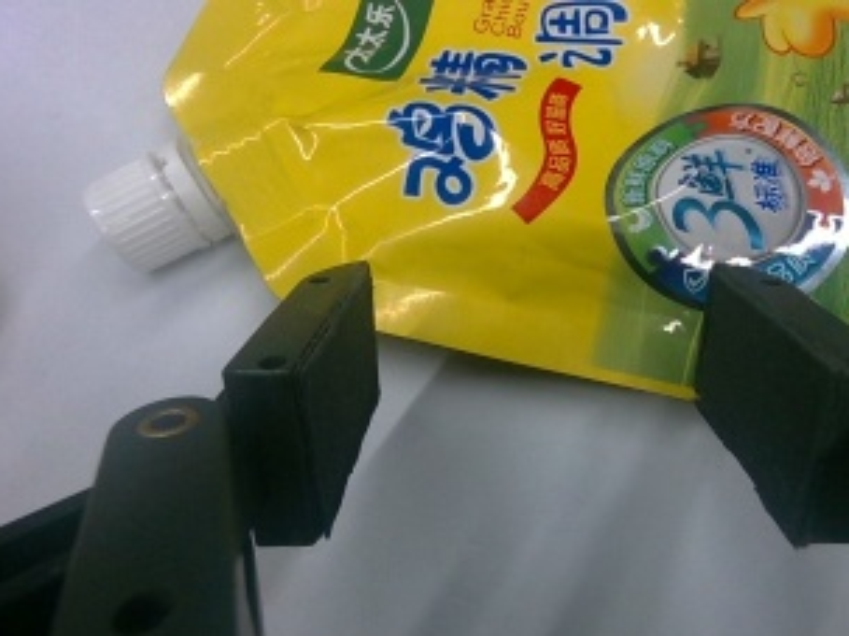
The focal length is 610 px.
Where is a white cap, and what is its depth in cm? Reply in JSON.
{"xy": [152, 203], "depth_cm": 11.4}
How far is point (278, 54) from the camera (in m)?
0.142
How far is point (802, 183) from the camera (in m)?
0.108
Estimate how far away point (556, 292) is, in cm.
11.0
